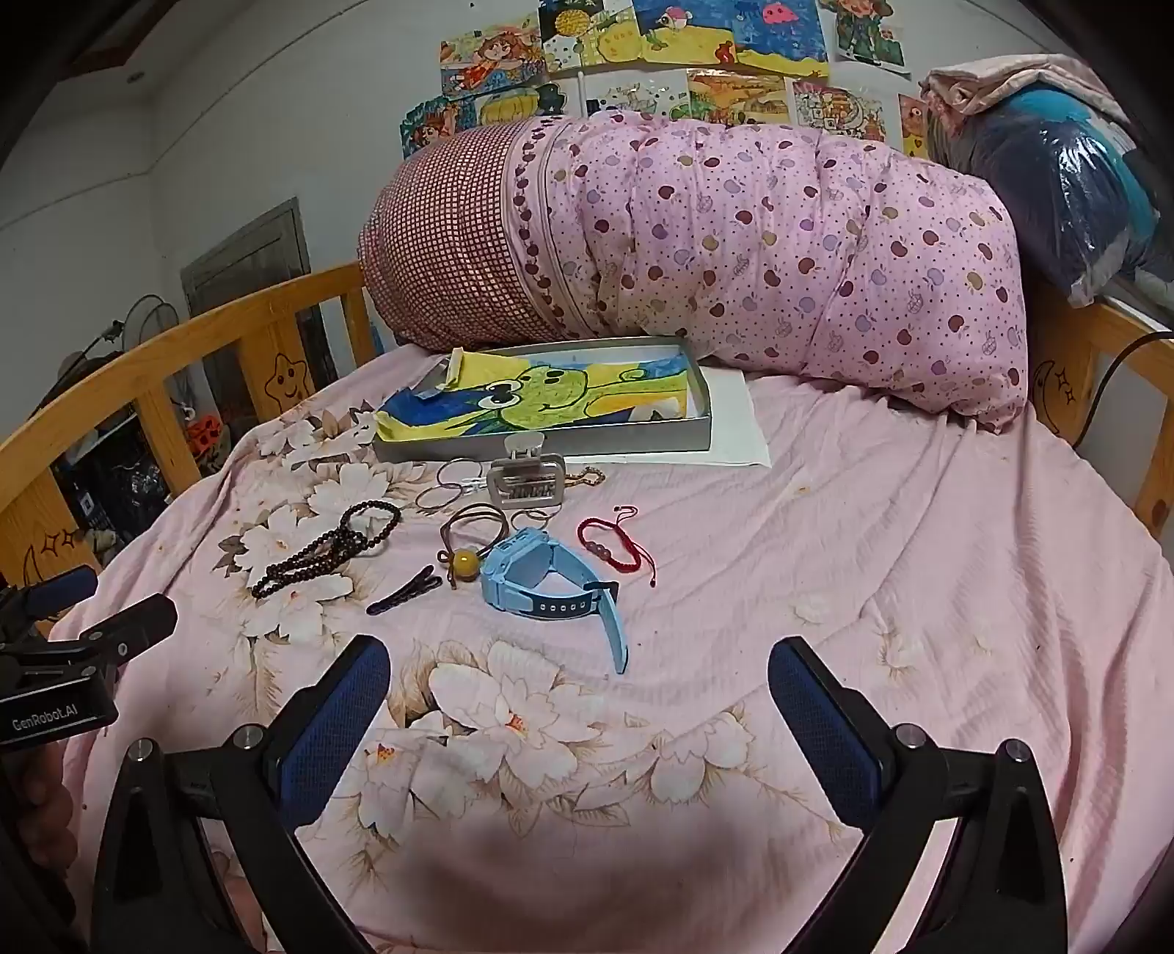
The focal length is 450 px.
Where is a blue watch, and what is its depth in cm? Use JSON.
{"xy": [519, 561], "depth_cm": 26.9}
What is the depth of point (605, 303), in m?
0.575
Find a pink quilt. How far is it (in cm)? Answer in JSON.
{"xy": [527, 796], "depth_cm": 17.4}
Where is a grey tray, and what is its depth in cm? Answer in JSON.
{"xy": [687, 432], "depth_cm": 40.0}
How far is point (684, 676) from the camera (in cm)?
22.1
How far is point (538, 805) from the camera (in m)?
0.170
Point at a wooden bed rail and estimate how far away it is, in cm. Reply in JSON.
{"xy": [287, 382], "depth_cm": 56.4}
